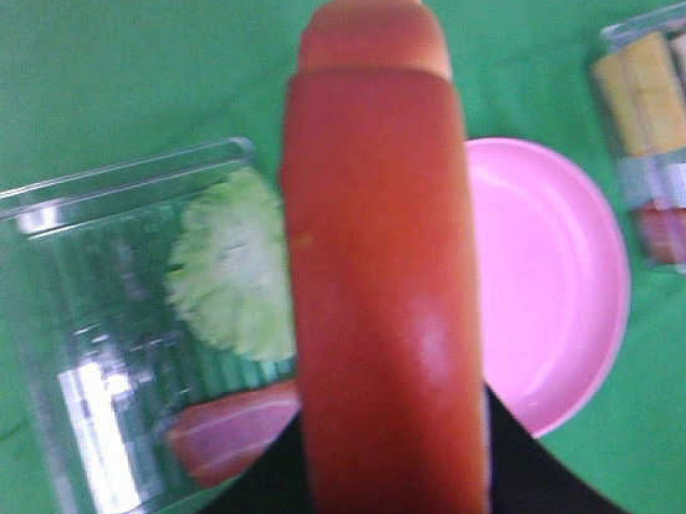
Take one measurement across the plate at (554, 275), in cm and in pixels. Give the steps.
Physical span ≈ 19.1 cm
Edges: (542, 146), (564, 421)
Apparent span = √((564 − 542)² + (421 − 146)²) = 276 px
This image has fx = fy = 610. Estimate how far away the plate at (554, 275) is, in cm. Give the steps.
Depth = focal length × physical span / apparent span = 610 × 19.1 / 276 = 42.2 cm
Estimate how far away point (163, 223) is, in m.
0.38
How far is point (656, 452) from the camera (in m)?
0.49
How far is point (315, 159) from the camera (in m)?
0.06
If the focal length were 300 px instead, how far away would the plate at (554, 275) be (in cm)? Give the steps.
Depth = focal length × physical span / apparent span = 300 × 19.1 / 276 = 20.8 cm
